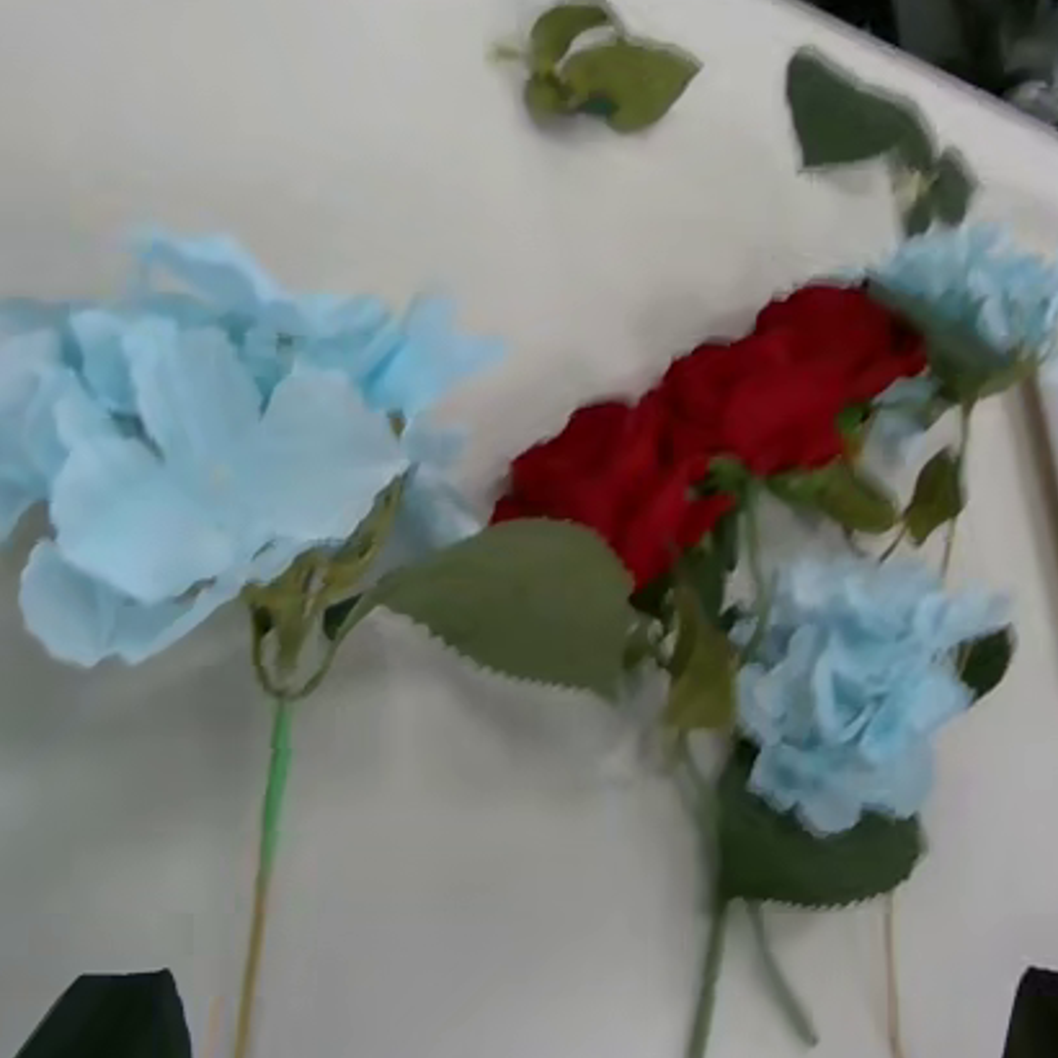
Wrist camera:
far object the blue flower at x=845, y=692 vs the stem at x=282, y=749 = the blue flower
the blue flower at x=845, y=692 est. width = 8cm
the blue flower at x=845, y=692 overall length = 13cm
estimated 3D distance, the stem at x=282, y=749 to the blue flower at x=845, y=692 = 23cm
